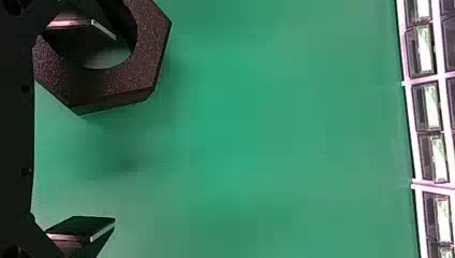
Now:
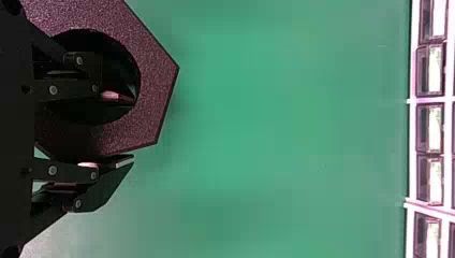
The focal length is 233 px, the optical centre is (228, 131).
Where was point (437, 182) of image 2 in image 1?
[440, 159]
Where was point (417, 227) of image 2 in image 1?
[427, 207]
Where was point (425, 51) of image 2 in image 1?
[413, 33]
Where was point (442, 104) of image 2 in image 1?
[436, 82]
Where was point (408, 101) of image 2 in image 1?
[403, 83]
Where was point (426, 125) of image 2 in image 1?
[423, 104]
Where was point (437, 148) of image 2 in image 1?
[436, 126]
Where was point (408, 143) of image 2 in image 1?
[408, 124]
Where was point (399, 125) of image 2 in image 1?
[397, 107]
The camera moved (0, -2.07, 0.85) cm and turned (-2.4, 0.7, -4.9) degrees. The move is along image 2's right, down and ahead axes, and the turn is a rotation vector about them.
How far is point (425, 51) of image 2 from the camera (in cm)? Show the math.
In image 1: (413, 33)
Lens distortion: small
Without the rotation = (413, 33) rotated by (2.4, -0.7, 4.9) degrees = (420, 39)
Shift in y = 39 - 51 = -12 px
Pixels from centre = 39 - 131 = -92 px
Depth = (focal length * move down - pixels from centre * move ahead) / shift = (233 * (-2.07) - (-92) * 0.85) / (-12) = (-482.31 - (-78.2)) / (-12) = -404.11 / (-12) = 33.7 cm
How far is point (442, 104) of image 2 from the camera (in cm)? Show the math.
In image 1: (436, 82)
Lens distortion: small
Without the rotation = (436, 82) rotated by (2.4, -0.7, 4.9) degrees = (436, 90)
Shift in y = 90 - 104 = -14 px
Pixels from centre = 90 - 131 = -41 px
Depth = (focal length * move down - pixels from centre * move ahead) / shift = (233 * (-2.07) - (-41) * 0.85) / (-14) = (-482.31 - (-34.85)) / (-14) = -447.46 / (-14) = 32.0 cm
